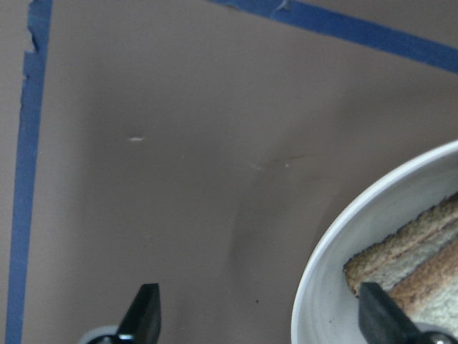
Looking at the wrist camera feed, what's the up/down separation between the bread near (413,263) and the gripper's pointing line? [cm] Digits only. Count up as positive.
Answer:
+1.4
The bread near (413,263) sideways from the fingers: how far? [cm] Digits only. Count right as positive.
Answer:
+7.6
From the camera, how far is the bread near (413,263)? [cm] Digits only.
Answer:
16.1
